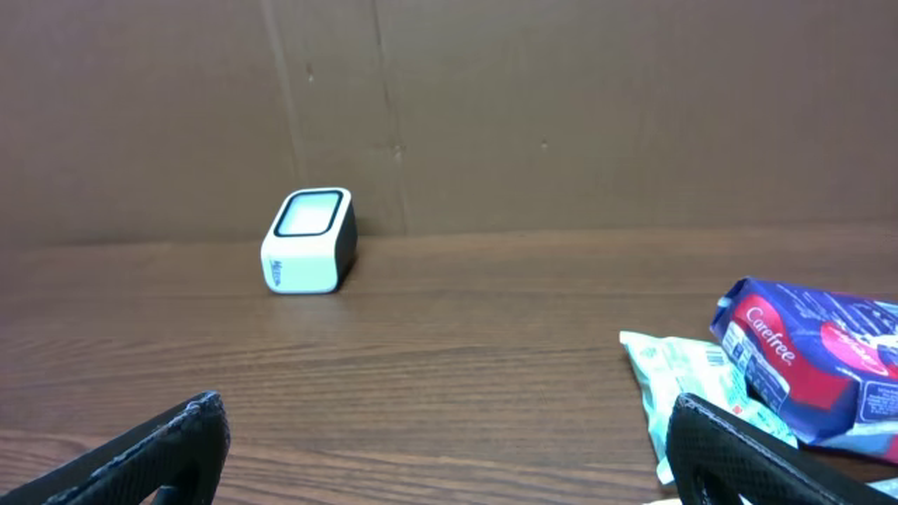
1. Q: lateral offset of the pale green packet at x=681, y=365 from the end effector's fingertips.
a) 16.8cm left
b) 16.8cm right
b
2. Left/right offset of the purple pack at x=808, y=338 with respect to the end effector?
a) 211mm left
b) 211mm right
b
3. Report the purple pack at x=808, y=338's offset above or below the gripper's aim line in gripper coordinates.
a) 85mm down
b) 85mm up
a
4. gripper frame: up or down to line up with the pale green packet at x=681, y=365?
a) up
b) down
b
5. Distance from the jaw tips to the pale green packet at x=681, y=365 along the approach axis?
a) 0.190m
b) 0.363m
a
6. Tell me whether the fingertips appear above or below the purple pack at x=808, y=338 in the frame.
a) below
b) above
a
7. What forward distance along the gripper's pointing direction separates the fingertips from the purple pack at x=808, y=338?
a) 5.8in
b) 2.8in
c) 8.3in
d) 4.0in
a
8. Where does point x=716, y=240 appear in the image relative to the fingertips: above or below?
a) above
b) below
a
